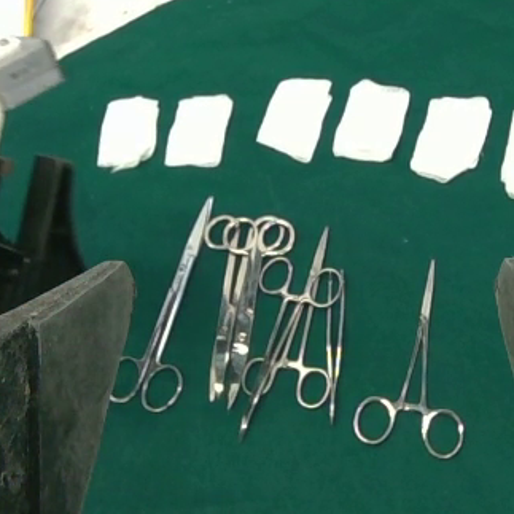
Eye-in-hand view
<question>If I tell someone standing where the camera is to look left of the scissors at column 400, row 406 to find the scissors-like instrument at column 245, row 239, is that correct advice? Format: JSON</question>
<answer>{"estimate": "yes"}</answer>
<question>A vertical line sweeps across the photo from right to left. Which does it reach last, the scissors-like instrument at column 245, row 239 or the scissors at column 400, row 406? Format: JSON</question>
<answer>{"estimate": "the scissors-like instrument"}</answer>
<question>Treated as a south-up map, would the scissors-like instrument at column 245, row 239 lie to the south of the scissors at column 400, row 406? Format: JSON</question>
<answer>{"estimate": "yes"}</answer>
